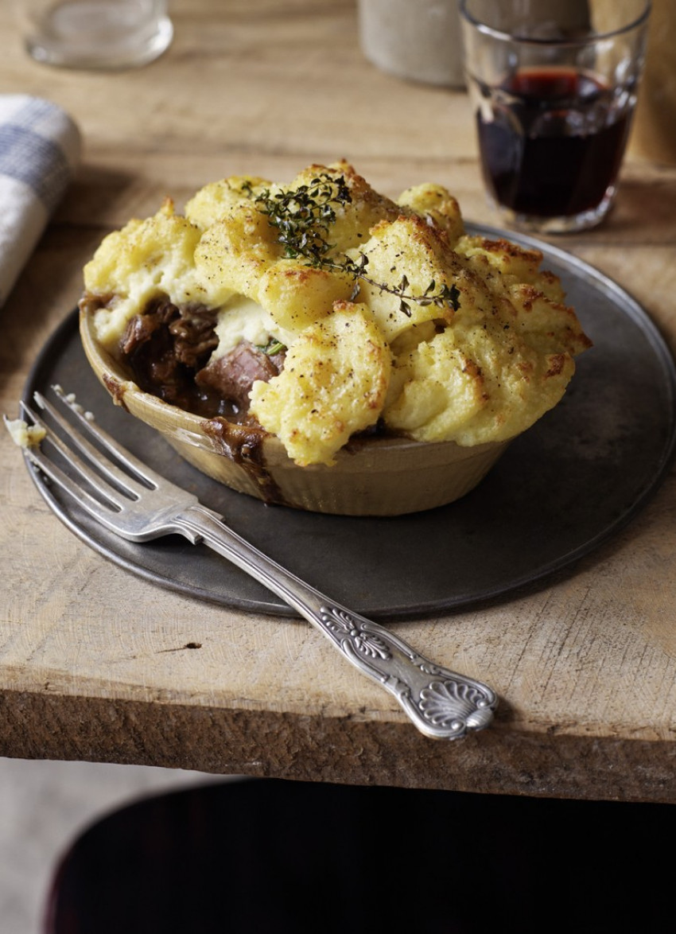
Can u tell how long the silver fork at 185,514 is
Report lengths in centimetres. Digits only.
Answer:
18.2
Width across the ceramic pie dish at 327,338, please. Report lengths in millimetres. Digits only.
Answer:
110
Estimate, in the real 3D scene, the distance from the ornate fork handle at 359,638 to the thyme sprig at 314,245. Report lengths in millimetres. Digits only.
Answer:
131
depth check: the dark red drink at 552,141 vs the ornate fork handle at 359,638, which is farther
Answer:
dark red drink
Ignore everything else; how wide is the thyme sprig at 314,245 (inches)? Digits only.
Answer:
1.0
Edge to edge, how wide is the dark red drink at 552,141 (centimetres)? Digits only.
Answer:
6.5
